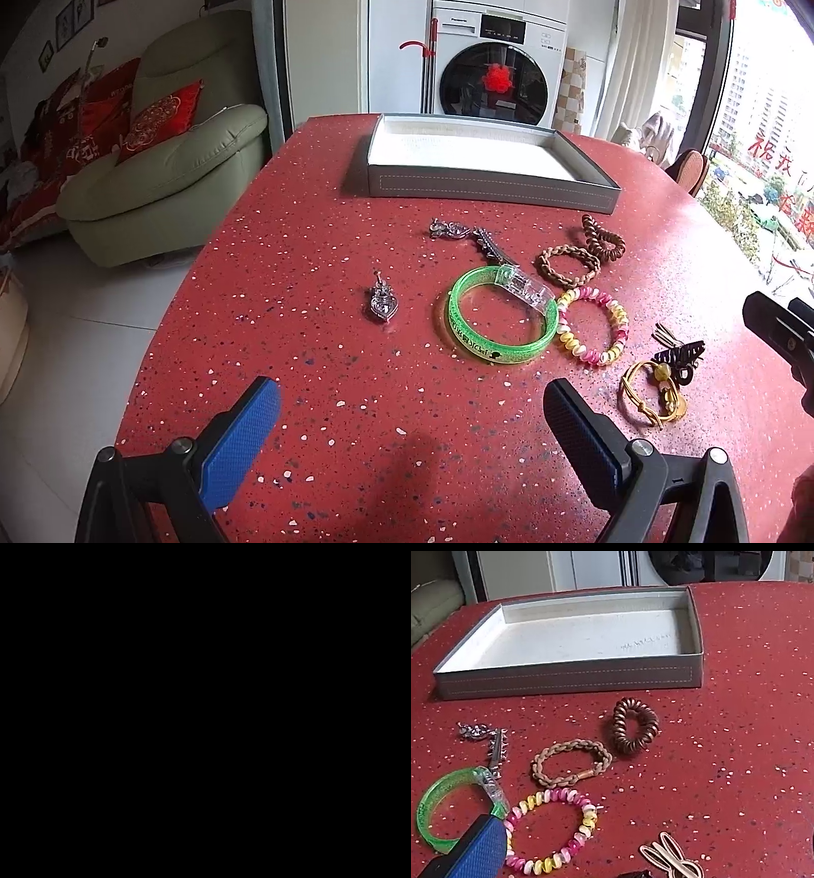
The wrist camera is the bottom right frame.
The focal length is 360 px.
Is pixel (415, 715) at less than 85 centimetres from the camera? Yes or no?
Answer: yes
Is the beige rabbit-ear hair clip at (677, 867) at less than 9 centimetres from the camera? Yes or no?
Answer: no
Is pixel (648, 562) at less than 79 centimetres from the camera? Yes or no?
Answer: no
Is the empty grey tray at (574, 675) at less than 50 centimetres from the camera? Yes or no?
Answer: yes
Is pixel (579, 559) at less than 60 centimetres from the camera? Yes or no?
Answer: no
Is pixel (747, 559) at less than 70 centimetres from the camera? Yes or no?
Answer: no
